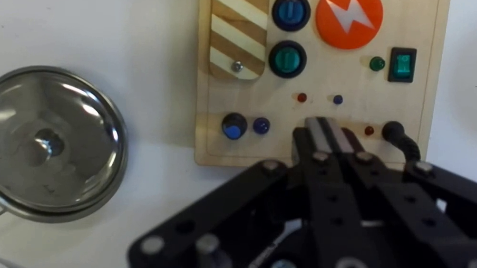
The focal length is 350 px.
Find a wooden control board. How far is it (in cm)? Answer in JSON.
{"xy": [255, 99], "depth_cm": 21.5}
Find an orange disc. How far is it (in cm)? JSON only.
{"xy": [350, 39], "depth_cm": 20.8}
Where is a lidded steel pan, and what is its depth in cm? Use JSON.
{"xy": [46, 141], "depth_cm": 20.9}
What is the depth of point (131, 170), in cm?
24.8
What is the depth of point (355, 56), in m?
0.21
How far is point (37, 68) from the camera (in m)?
0.20
